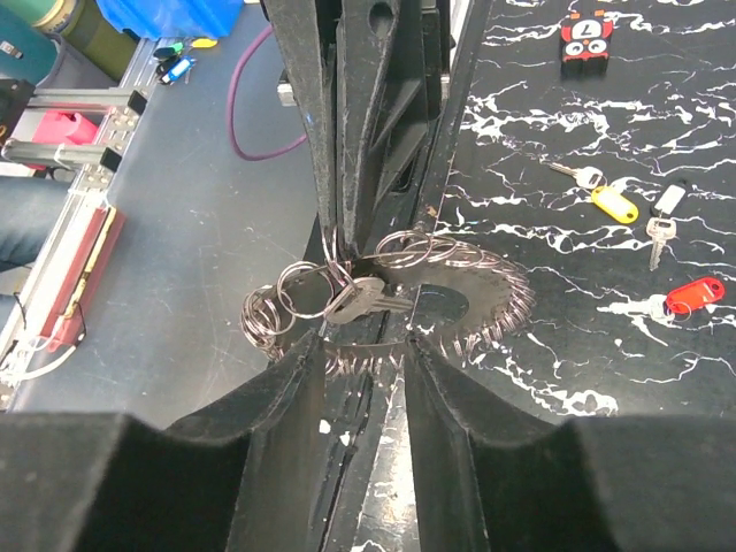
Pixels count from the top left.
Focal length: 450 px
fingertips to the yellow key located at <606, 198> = 400mm.
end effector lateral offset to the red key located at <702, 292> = Right by 300mm.
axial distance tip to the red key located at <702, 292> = 170mm.
